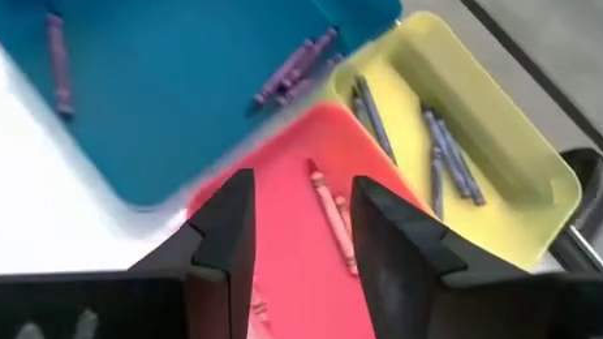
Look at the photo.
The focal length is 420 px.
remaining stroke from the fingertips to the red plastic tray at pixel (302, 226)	159 millimetres
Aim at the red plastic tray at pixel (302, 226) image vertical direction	down
